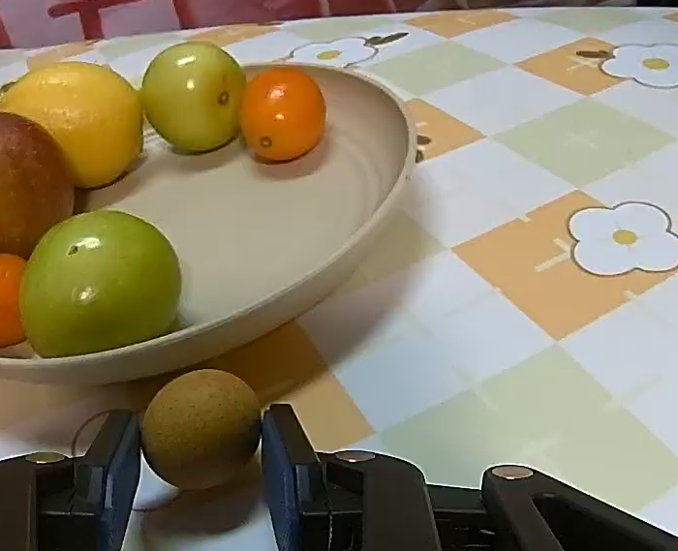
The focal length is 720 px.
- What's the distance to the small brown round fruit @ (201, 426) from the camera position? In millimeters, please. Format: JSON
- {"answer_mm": 141}
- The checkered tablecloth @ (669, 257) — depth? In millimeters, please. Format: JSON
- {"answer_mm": 208}
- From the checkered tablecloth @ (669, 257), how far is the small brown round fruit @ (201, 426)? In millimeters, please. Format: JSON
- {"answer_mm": 151}
